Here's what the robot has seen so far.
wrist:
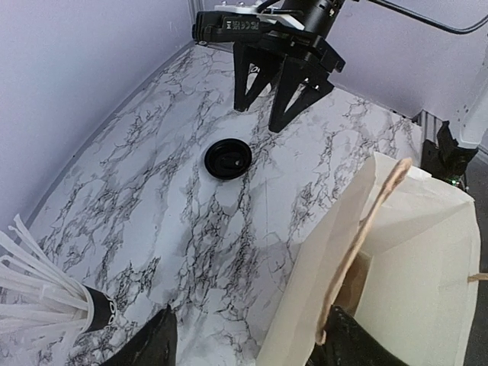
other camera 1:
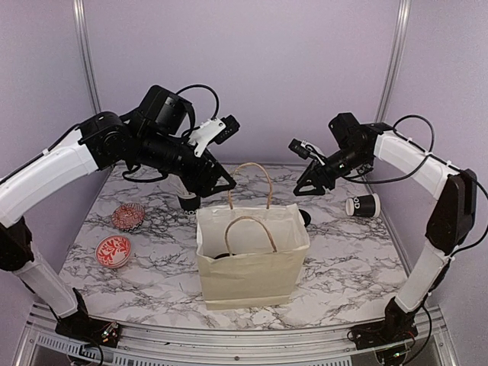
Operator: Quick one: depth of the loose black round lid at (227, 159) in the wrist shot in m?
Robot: 0.50 metres or so.
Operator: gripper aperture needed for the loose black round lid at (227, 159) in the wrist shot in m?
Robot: About 0.09 metres, judging by the image.
